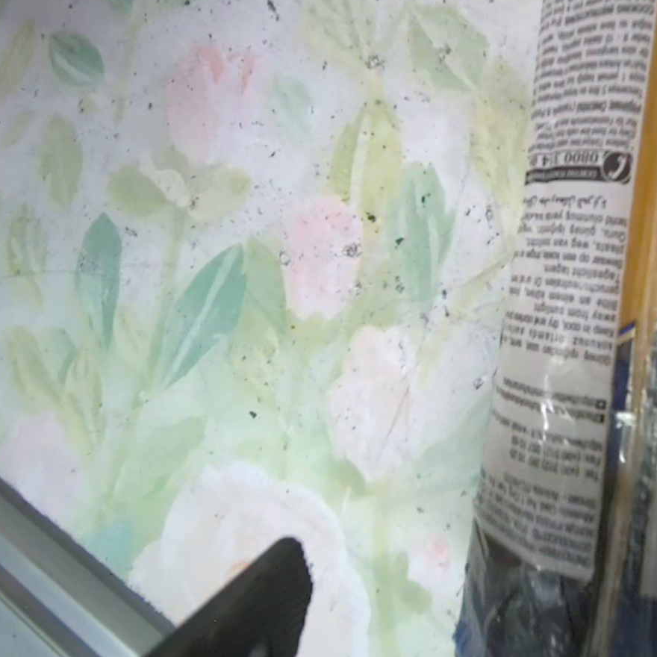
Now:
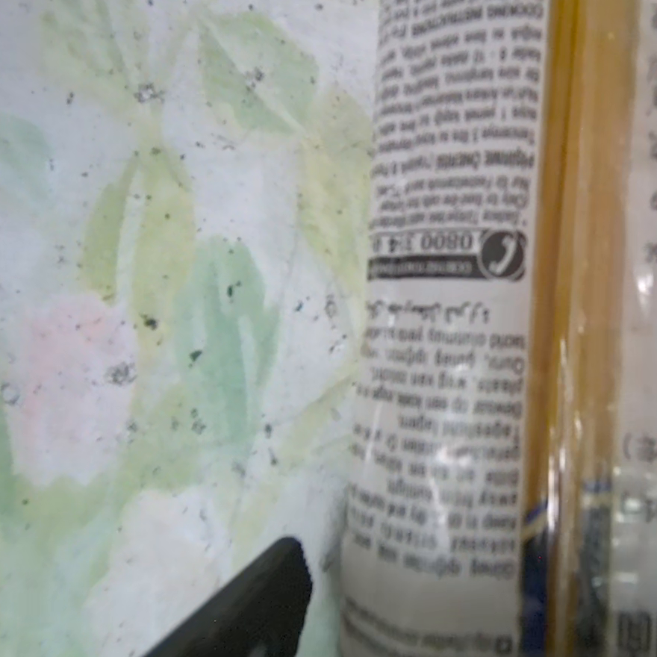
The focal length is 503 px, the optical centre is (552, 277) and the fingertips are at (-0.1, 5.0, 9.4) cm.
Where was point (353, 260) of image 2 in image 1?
[506, 181]
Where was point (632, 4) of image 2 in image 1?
out of view
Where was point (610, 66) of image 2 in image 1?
out of view
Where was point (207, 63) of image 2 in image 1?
[413, 41]
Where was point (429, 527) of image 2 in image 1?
[560, 330]
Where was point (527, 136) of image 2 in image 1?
[637, 93]
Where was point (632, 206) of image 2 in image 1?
out of view
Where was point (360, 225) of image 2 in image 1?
[513, 156]
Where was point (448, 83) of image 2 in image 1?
[587, 56]
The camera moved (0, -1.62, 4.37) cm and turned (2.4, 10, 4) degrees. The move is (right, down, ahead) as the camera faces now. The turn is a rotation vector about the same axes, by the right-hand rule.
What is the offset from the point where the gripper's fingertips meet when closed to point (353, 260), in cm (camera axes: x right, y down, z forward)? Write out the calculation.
In image 1: (506, 181)
Lens distortion: small
Without the rotation = (506, 181) rotated by (-2.4, -10, -4) degrees = (410, 207)
Shift in x = 410 − 353 = 57 px
Pixels from centre = 410 − 552 = -142 px
Depth = (focal length × move right − pixels from centre × move ahead) ÷ shift = (503 × 0 − (-142) × 4.37) ÷ 57 = (0 − (-620.54)) ÷ 57 = 620.54 ÷ 57 = 10.9 cm
Right of the camera = (x − centre x) × depth ÷ focal length = (353 − 552) × 10.9 ÷ 503 = -4.3 cm
Down from the camera = (y − centre y) × depth ÷ focal length = (260 − 277) × 10.9 ÷ 503 = -0.4 cm
From the fingertips = (right, down, depth) − fingertips = (-4.3, -0.4, 10.9) − (-0.1, 5.0, 9.4) = (-4.2, -5.4, 1.5) cm
Between the fingers? no
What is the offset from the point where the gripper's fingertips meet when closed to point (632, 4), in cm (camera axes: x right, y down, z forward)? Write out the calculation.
In image 1: out of view, so can't triangulate
Depth ≈ 7.8 cm
Right of the camera ≈ 1.2 cm
Down from the camera ≈ -4.0 cm
From the fingertips = (right, down, depth) − fingertips = (1.2, -4.0, 7.8) − (-0.1, 5.0, 9.4) = (1.3, -9.0, -1.6) cm
Between the fingers? no
